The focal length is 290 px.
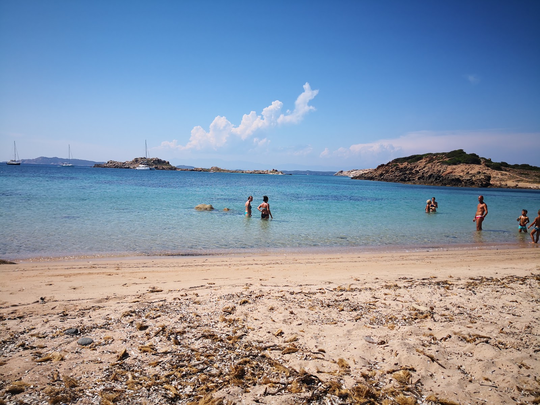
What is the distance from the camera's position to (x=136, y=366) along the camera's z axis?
11.7 feet

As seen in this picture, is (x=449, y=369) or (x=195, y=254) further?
(x=195, y=254)

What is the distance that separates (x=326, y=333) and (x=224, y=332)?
1568 millimetres

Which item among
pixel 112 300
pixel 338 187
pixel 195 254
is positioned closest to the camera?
pixel 112 300

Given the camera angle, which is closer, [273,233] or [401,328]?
[401,328]

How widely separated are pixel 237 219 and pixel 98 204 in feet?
37.3

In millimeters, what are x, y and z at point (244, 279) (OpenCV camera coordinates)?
(-648, 1951, 7348)

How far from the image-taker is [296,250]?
1156 centimetres

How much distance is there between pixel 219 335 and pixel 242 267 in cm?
441

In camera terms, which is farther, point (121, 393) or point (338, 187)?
point (338, 187)

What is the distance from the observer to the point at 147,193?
32.9 metres

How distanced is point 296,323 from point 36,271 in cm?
741

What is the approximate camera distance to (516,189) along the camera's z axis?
6619 cm

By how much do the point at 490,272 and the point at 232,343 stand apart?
8.03m

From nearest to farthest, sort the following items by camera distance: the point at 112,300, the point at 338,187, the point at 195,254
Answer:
the point at 112,300
the point at 195,254
the point at 338,187

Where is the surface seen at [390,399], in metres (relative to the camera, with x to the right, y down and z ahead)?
(1.32, 2.16, 3.17)

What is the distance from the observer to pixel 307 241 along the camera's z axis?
13.0 meters

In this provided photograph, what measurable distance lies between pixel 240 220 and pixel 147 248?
288 inches

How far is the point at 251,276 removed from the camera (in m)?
7.64

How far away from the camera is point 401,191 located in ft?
173

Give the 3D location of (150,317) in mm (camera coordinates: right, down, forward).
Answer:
(-2008, 1928, 4852)

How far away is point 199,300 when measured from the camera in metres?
5.67

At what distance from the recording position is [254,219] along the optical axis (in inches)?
711
